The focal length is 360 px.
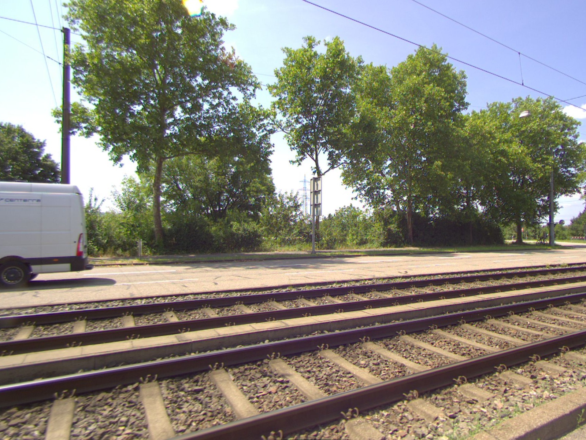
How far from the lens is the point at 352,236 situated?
3872cm

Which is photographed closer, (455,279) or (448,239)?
(455,279)

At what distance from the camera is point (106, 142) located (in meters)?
24.6

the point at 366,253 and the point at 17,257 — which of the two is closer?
the point at 17,257

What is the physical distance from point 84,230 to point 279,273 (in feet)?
19.0

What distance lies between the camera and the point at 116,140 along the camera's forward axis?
21.1 m

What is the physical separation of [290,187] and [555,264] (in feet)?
68.1

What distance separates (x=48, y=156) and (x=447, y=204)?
128 ft

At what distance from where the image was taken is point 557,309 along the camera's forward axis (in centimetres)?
651

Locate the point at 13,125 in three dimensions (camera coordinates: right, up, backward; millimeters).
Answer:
(-26181, 8475, -35388)

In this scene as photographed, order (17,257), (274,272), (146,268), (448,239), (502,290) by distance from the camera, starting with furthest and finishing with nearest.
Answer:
(448,239)
(146,268)
(274,272)
(17,257)
(502,290)

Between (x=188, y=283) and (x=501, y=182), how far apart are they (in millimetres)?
39275

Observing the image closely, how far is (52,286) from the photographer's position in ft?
30.6

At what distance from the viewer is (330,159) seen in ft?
95.6

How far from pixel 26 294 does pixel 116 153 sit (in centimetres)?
1923

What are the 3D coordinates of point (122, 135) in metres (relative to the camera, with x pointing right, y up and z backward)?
(-10.01, 4.77, -21.91)

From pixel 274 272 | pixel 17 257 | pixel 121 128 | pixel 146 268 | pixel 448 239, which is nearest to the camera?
pixel 17 257

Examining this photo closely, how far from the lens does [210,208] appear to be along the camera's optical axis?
64.7m

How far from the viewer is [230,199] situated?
64.1 meters

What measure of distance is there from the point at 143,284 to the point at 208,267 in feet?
14.5

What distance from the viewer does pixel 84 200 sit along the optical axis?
10.7 metres

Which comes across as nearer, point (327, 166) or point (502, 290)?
point (502, 290)

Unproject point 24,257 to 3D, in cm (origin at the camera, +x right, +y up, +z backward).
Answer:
(-705, -96, -990)
